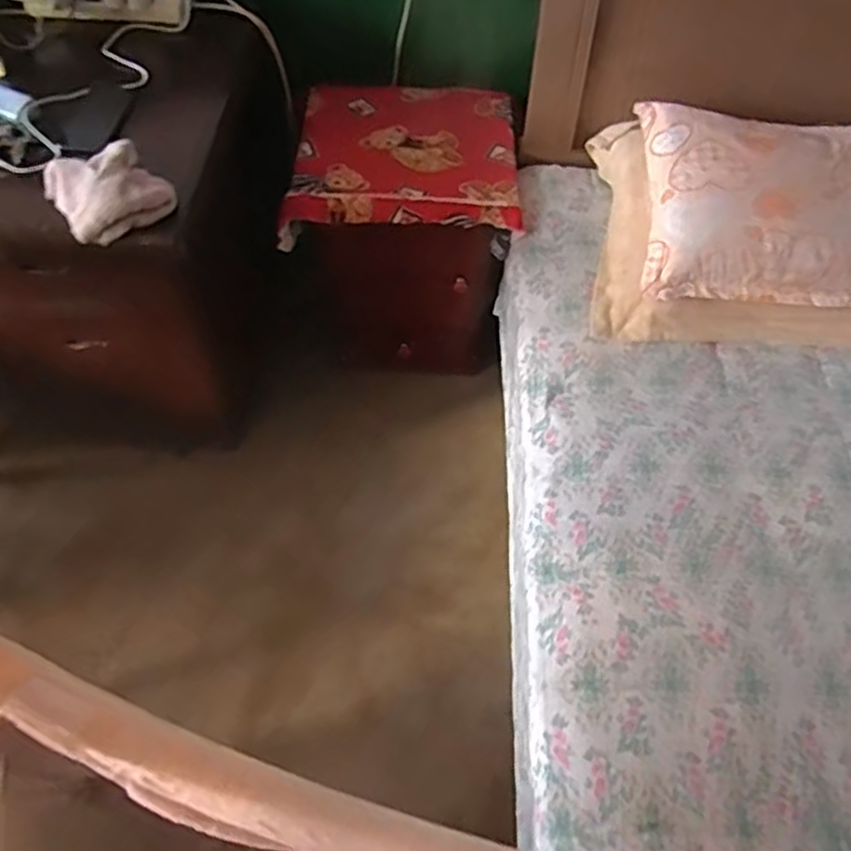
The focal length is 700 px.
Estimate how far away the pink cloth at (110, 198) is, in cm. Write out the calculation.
Opposite edges: (69, 230), (171, 183)
Real size ~ 15.0 cm
Size in the image = sqrt((171 - 69)**2 + (230 - 183)**2) = 112 px
Distance = focal length * real size / size in the image = 700 * 15.0 / 112 = 93.8 cm
